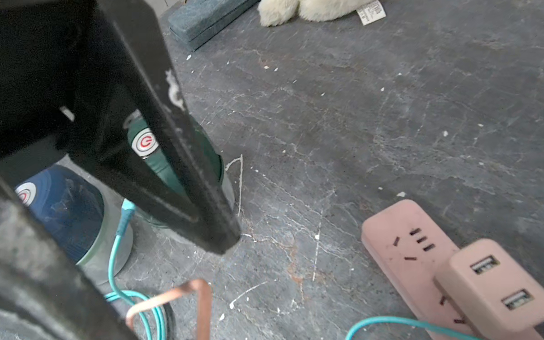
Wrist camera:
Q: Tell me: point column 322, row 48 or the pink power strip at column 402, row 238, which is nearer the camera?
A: the pink power strip at column 402, row 238
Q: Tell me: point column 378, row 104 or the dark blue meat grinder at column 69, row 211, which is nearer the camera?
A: the dark blue meat grinder at column 69, row 211
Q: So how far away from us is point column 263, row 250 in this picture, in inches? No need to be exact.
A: approximately 11 inches
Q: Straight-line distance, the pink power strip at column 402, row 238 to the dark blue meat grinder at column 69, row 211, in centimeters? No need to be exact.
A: approximately 26 centimeters
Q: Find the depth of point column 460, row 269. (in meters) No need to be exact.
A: approximately 0.19 meters
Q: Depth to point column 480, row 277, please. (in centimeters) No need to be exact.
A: approximately 18 centimeters
